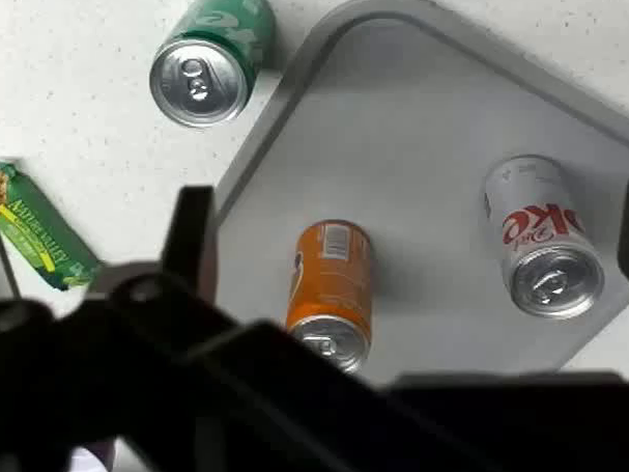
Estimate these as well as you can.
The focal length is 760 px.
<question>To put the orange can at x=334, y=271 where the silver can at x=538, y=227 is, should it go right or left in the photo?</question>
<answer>right</answer>
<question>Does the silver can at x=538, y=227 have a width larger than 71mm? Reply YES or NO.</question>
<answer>NO</answer>
